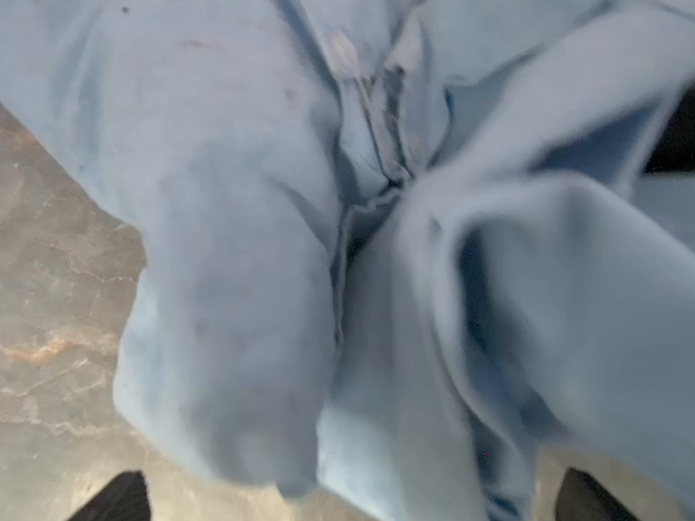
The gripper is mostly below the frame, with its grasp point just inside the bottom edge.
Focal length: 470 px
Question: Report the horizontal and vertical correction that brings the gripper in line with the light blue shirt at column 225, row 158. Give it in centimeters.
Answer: left by 3.9, up by 4.9

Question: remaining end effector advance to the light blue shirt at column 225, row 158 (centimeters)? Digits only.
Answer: 6.6

